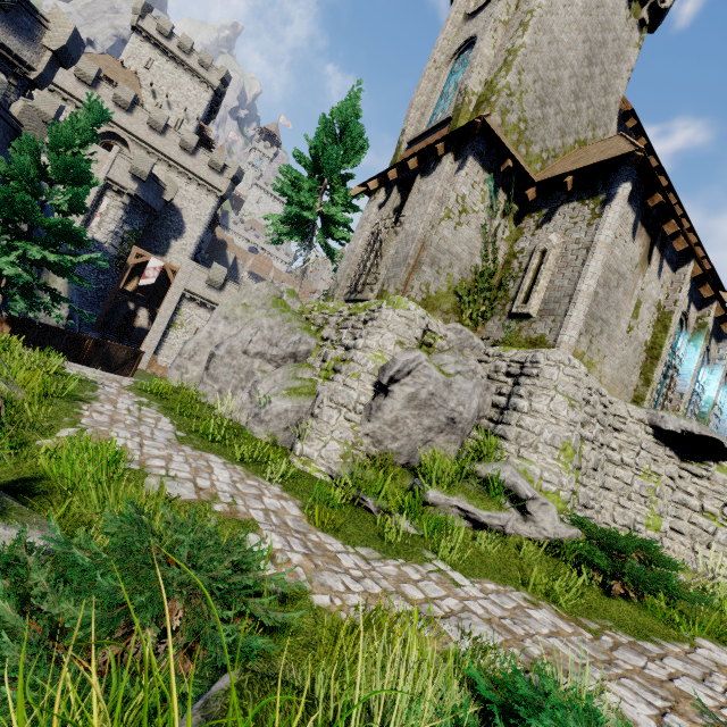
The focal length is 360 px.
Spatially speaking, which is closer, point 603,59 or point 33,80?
point 603,59

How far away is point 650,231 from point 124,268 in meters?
36.5

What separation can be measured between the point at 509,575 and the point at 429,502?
1636 mm

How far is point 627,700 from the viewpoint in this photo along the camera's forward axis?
3484 mm

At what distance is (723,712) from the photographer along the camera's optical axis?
11.9 feet

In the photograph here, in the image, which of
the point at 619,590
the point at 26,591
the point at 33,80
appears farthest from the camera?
the point at 33,80

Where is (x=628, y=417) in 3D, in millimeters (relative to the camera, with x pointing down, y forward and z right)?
(1603, 10797, 7878)

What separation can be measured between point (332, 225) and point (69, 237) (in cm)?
1197

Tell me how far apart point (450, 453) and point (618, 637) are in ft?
12.4

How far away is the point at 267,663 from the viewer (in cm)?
287

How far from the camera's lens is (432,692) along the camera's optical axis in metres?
2.83

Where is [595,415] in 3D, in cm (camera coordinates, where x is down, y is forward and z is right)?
(139, 978, 625)

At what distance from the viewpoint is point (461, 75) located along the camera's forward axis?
1380 centimetres

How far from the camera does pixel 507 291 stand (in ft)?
38.8

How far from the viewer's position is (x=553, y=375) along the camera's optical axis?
28.8 ft

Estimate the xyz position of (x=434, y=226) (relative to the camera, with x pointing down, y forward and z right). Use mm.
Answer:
(-4151, 11023, 2153)

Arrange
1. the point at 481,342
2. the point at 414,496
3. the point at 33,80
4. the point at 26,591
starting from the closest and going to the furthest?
1. the point at 26,591
2. the point at 414,496
3. the point at 481,342
4. the point at 33,80

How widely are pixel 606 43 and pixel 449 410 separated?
16.3 m

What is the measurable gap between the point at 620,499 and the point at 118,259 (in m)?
40.5

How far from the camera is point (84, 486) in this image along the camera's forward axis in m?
4.05

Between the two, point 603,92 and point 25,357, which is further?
point 603,92

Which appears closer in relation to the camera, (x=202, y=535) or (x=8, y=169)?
(x=202, y=535)

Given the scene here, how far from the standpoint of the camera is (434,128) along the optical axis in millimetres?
13500
